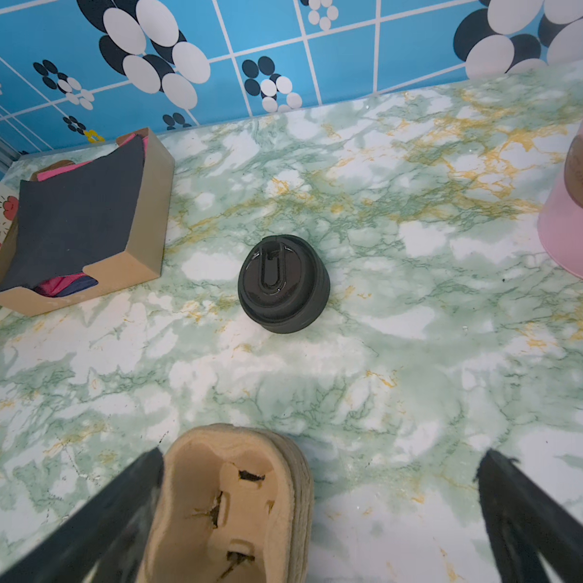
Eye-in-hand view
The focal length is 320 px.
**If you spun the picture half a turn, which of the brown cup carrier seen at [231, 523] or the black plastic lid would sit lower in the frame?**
the black plastic lid

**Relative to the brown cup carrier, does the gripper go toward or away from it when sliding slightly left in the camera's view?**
toward

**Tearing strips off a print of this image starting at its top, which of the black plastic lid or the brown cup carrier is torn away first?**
the black plastic lid

